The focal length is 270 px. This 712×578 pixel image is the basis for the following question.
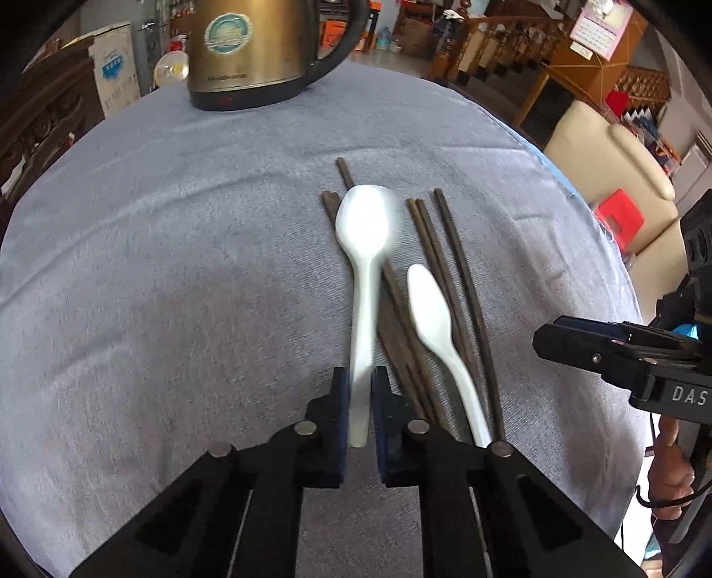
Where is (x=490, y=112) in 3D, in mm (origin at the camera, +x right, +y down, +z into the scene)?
(1226, -1748, 1789)

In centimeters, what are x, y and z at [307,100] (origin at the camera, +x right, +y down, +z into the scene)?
(-5.8, -24.9, 25.9)

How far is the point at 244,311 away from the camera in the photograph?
0.454ft

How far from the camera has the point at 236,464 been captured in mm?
65

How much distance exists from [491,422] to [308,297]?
129 millimetres

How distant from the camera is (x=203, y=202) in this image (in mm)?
165

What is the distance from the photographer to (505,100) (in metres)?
1.71

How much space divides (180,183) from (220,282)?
0.11 metres

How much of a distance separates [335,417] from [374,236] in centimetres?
11.4

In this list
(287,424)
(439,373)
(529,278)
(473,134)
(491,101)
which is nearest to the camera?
(287,424)

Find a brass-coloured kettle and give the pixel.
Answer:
(240, 53)

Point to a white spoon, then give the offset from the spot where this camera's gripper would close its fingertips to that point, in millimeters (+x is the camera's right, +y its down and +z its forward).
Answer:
(364,249), offset (6, -68, 29)

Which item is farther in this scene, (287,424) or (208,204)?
(208,204)

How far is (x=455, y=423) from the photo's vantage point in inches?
5.17

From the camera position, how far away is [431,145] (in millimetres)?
252

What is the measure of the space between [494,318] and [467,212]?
0.10m

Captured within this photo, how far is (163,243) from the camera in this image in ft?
0.48

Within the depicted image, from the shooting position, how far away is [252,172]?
185mm

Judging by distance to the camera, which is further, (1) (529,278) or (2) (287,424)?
(1) (529,278)
